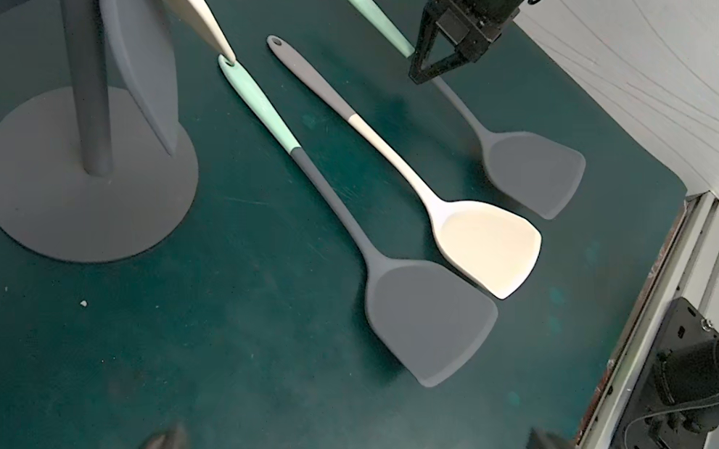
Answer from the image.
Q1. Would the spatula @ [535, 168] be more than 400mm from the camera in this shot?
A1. yes

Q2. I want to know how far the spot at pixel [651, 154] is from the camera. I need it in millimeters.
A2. ~633mm

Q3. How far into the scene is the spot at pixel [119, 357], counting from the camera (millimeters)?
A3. ~306mm

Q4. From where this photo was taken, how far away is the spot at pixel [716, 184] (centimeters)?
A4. ~63.8cm

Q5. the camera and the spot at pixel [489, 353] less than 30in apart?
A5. yes

